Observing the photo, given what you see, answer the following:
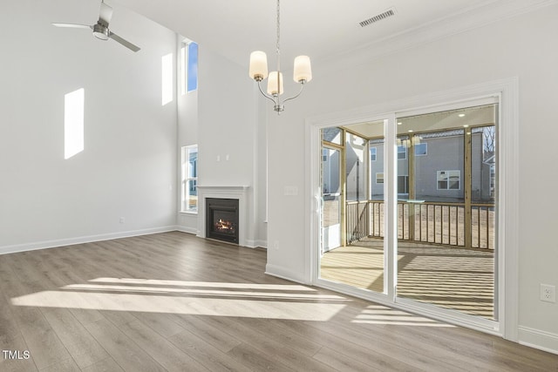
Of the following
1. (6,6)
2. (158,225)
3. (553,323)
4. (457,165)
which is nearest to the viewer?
(553,323)

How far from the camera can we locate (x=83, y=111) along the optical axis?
5922 mm

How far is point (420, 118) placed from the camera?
2.81 metres

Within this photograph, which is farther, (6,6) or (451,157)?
(6,6)

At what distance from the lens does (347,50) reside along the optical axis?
3.11 m

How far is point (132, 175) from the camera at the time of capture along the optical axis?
676cm

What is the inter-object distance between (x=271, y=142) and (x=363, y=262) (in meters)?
2.00

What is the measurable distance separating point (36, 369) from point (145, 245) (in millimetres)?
4030

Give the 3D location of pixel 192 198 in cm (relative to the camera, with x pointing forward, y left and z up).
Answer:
(756, 237, -33)

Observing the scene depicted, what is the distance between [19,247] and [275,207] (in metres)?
5.03

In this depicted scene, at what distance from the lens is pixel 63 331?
2414mm

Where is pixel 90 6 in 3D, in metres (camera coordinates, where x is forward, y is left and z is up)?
(5.92, 4.03, 3.84)

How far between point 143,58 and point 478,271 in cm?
783

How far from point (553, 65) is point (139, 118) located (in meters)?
7.32

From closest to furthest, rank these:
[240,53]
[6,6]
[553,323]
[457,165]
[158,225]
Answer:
[553,323], [457,165], [240,53], [6,6], [158,225]

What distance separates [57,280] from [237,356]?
3062mm

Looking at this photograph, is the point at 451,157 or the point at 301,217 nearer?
the point at 451,157

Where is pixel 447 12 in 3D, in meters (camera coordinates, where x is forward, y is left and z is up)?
(2.43, -1.48, 1.52)

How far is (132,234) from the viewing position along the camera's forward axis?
6707 millimetres

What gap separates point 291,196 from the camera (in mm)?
3717

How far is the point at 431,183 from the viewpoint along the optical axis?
2793 mm

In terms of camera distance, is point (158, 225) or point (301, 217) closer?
point (301, 217)

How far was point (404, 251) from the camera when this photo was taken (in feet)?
9.65
